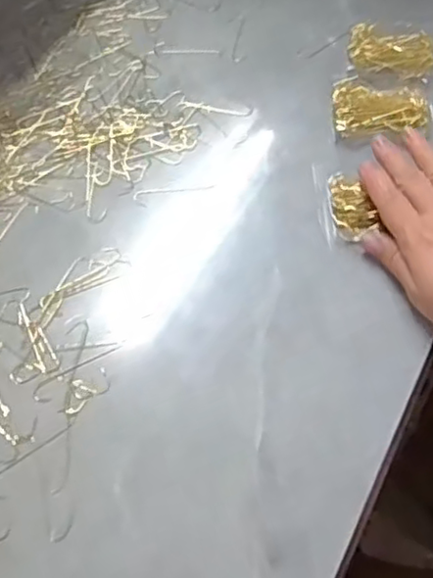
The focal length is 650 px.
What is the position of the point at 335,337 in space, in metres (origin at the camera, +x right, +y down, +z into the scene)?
(0.076, 0.028, 0.409)

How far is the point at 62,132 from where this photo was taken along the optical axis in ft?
1.711

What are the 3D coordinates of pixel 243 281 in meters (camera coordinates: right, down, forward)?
(0.019, -0.007, 0.438)

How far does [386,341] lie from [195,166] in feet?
0.657

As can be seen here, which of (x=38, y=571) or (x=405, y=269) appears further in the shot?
(x=405, y=269)

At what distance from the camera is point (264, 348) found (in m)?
0.412

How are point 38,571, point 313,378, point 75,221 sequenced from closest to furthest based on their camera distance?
point 38,571, point 313,378, point 75,221

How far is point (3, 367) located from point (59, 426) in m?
0.056

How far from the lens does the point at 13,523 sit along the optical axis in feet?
1.221

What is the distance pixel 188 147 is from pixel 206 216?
7.1 centimetres

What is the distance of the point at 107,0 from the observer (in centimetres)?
61.4

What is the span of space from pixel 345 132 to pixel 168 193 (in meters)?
0.144

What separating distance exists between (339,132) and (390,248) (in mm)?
117

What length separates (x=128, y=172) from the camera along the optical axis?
1.628 feet

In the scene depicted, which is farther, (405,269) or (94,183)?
(94,183)

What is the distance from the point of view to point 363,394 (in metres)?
0.389

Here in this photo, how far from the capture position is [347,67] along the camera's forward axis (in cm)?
52.7

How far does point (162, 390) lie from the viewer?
0.404 m

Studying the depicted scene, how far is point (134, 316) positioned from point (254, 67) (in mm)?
259

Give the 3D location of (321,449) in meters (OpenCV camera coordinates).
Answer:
(0.060, 0.088, 0.376)

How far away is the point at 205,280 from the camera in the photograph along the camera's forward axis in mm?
441

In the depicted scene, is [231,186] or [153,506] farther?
[231,186]

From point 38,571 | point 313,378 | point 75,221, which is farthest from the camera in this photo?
point 75,221
